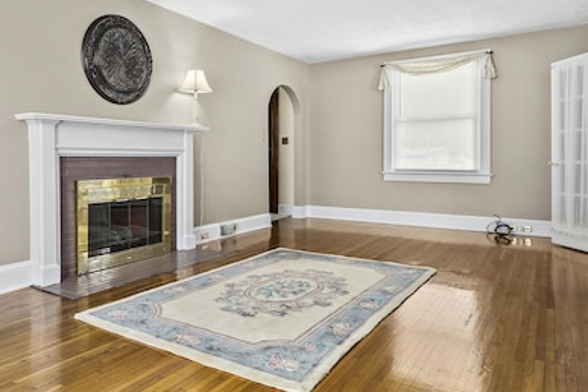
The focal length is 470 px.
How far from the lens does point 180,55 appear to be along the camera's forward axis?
17.1 ft

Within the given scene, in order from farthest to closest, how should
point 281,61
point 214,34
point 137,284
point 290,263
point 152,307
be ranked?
point 281,61, point 214,34, point 290,263, point 137,284, point 152,307

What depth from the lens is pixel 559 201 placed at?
5929 mm

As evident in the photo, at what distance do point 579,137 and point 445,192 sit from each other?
1.94 metres

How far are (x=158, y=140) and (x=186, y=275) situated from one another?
4.98 feet

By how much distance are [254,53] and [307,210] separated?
2807 millimetres

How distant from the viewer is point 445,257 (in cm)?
506

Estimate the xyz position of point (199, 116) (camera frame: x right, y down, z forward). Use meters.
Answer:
(-1.16, -0.96, 5.55)

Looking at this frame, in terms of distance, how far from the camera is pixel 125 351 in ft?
7.60

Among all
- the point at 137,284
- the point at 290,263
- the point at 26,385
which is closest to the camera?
the point at 26,385

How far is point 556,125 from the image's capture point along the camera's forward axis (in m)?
5.90

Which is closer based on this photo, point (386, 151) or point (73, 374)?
point (73, 374)

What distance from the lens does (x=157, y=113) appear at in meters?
4.89

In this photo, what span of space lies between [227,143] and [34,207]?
2977 millimetres

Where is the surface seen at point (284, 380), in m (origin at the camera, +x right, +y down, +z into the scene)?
(-0.05, 0.83, 2.08)

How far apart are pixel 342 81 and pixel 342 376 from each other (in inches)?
248

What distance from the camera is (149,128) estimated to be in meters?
4.45

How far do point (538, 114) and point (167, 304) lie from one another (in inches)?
223

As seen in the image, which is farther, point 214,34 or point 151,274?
point 214,34

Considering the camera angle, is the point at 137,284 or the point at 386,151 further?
the point at 386,151

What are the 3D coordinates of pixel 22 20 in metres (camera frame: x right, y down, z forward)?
(-2.15, -1.38, 3.44)

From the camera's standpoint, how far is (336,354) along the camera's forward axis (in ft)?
7.80

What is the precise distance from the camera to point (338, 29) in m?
6.12
